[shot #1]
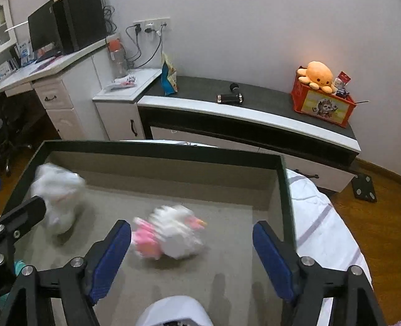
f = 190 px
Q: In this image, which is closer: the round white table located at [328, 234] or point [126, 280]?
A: Point [126, 280], by the look of it.
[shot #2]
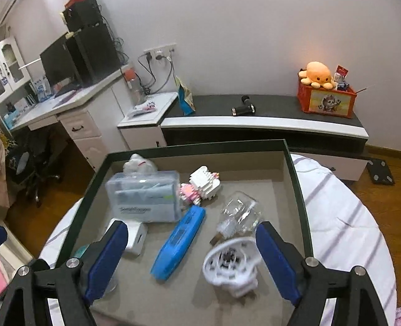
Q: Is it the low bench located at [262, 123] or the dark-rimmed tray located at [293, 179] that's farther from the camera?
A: That's the low bench.
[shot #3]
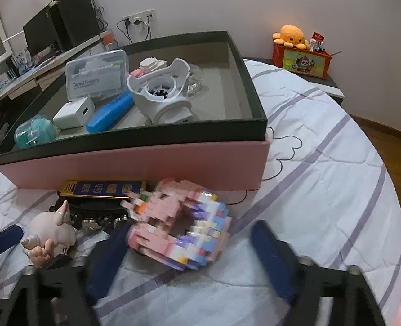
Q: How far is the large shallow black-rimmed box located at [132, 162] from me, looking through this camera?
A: Somewhere near 11 cm.
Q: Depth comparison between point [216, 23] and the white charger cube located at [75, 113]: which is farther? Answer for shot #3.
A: Point [216, 23], it's more distant.
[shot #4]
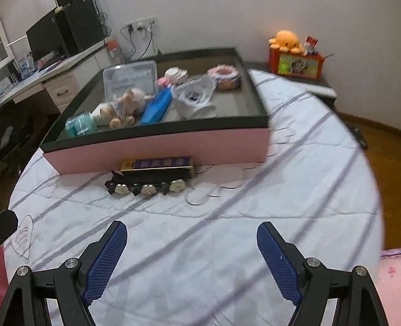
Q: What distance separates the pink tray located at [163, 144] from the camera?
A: It's about 18 cm away.
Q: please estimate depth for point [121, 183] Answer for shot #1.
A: Roughly 21 cm from the viewpoint.
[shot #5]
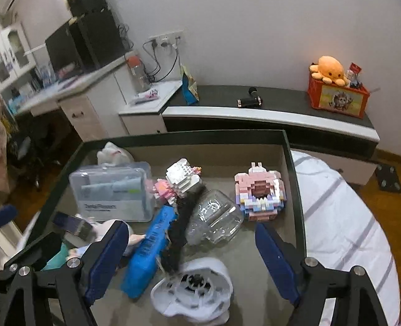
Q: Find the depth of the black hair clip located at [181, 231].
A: 17 cm.
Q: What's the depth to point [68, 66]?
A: Depth: 124 cm.
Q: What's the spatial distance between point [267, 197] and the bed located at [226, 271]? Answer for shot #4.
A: Approximately 8 cm.
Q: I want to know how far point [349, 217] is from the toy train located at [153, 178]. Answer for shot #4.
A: My estimate is 21 cm.
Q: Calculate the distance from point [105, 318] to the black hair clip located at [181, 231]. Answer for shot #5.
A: About 13 cm, straight-line.
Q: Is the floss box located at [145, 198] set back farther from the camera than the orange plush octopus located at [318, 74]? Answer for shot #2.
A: no
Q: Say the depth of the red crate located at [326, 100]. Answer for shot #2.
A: Close to 82 cm.
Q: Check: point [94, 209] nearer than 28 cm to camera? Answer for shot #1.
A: yes
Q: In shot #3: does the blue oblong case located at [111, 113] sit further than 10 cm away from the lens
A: yes
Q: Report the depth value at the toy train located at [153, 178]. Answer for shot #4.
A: 19 cm, roughly.
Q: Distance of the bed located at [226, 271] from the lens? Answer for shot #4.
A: 13 cm from the camera.
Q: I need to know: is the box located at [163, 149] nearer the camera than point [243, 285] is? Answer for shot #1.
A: no
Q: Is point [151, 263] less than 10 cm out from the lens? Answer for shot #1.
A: no
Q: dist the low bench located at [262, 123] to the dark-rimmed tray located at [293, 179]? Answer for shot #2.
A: About 75 cm.
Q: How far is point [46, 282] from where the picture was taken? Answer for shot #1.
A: Roughly 5 cm from the viewpoint.
